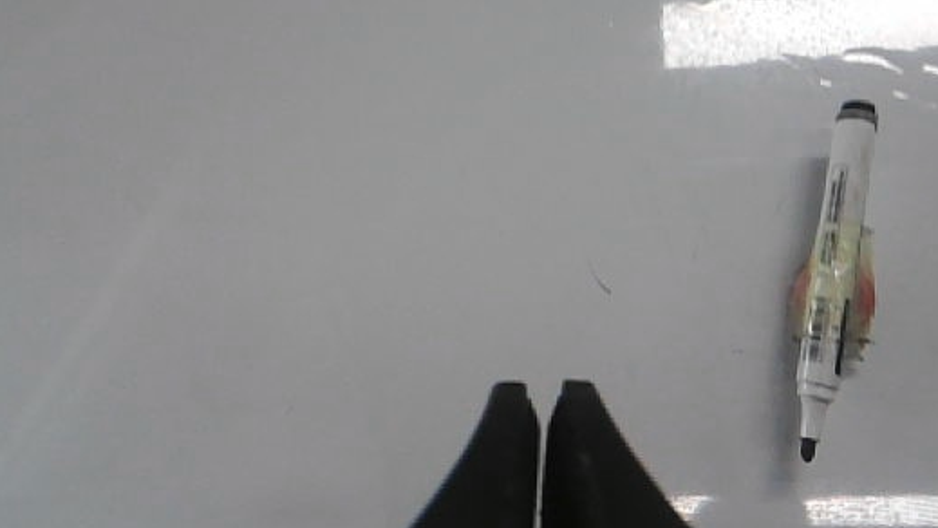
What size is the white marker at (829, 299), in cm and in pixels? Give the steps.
Real span ≈ 14.1 cm
Edges: (809, 460), (855, 102)
Apparent span = √((855 − 809)² + (460 − 102)²) = 361 px
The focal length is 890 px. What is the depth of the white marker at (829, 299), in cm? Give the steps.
Depth = focal length × real span / apparent span = 890 × 14.1 / 361 = 34.8 cm
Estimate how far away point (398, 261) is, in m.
0.354
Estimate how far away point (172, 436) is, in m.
0.331
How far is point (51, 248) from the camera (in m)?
0.362
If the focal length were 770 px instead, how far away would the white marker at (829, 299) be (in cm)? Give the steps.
Depth = focal length × real span / apparent span = 770 × 14.1 / 361 = 30.1 cm
